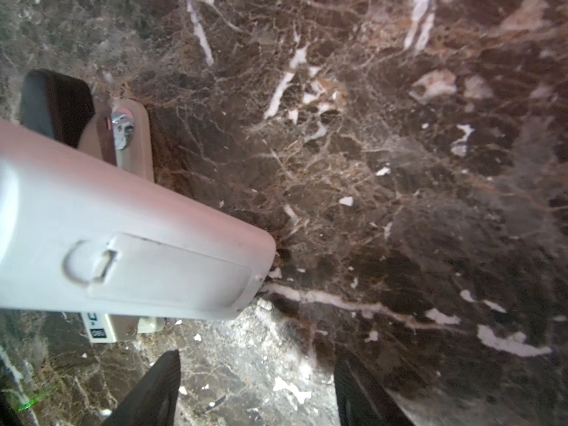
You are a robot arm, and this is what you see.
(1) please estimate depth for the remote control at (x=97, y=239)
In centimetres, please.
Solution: 6.5
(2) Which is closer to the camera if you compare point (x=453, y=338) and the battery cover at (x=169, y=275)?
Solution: battery cover at (x=169, y=275)
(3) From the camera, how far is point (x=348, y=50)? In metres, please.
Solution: 0.132
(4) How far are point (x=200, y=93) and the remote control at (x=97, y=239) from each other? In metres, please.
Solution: 0.123
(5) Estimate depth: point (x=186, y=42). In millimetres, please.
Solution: 165
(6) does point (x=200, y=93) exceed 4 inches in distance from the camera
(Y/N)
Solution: Y
